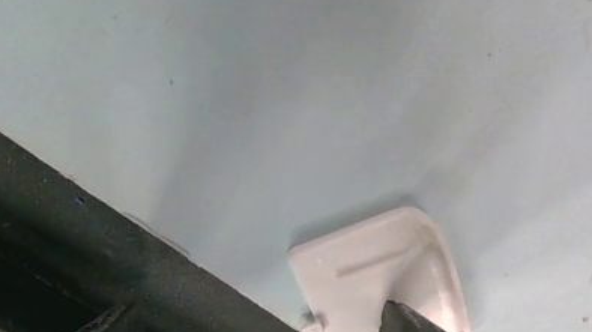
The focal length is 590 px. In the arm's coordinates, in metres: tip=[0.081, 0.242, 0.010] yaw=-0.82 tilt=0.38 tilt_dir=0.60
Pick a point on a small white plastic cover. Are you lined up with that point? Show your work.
Small white plastic cover: at (394, 256)
Where the gripper would land: (260, 315)
Gap right in the image ≈ 0.033 m
Gap up in the image ≈ 0.017 m
Image right, in the arm's axes = (cos(yaw), sin(yaw)) = (cos(-0.82), sin(-0.82)) = (0.682, -0.731)
Image up, in the arm's axes = (-sin(yaw), cos(yaw)) = (0.731, 0.682)
Move = gap right × image right + gap up × image up = 0.033 × (0.682, -0.731) + 0.017 × (0.731, 0.682) = (0.035, -0.013) m
Target = tip + move = (0.081, 0.242) + (0.035, -0.013) = (0.116, 0.229) m
Length of the move = √(0.035² + (-0.013)²) = 0.037 m
Lined up (within 0.02 m)? 0.037 ≥ 0.02, so no
